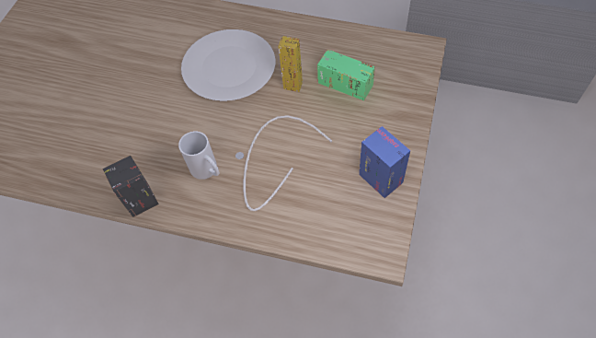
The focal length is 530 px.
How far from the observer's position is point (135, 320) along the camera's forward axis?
72.59 inches

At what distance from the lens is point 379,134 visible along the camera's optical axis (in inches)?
47.26

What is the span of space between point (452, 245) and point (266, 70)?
95.6 centimetres

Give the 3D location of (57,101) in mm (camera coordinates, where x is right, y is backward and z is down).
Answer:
(-658, -1495, -184)

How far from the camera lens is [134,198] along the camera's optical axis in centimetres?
124.3

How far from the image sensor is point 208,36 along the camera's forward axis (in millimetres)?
1572

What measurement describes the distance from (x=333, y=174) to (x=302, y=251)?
0.22m

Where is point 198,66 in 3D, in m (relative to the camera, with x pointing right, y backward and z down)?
(-0.282, -1.524, -0.290)

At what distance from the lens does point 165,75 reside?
1.52 meters

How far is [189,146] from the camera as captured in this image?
1318mm

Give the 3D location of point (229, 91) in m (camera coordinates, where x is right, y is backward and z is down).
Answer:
(-0.187, -1.468, -0.212)

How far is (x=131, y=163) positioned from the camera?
122.1 cm

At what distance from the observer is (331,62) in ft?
4.64

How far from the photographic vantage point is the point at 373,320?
1.79 metres

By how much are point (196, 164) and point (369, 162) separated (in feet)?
1.35

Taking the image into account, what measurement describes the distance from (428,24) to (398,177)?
3.428ft
